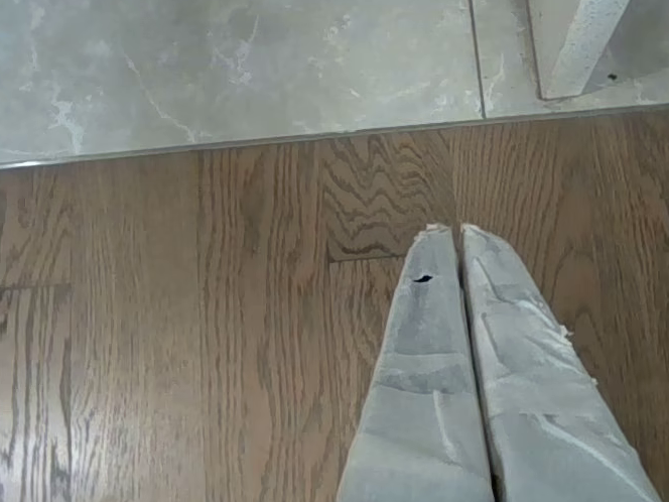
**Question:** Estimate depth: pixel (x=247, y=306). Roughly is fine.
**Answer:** That's 65 centimeters.

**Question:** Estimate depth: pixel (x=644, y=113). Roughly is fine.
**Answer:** That's 65 centimeters.

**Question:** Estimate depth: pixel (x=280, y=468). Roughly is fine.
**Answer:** That's 61 centimeters.

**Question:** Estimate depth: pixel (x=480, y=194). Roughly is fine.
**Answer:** That's 65 centimeters.

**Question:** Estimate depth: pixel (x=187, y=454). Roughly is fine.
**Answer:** That's 62 centimeters.

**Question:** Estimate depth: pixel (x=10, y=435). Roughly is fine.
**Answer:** That's 65 centimeters.

